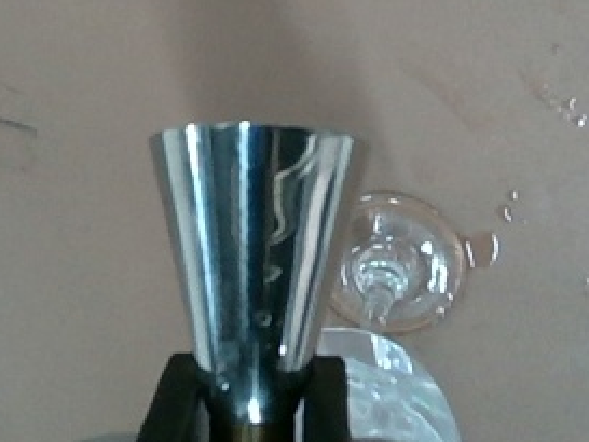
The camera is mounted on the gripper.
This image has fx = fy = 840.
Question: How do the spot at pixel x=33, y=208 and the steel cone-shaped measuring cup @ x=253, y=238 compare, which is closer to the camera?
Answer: The steel cone-shaped measuring cup @ x=253, y=238

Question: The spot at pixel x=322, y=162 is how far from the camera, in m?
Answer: 0.139 meters

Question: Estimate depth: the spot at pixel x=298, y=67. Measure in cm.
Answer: 35.7 centimeters

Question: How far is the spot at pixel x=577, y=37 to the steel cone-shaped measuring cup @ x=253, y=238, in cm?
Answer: 23.6 centimeters

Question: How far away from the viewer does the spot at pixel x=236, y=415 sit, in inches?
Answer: 5.6 inches

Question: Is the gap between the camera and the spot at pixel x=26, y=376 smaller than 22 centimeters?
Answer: No

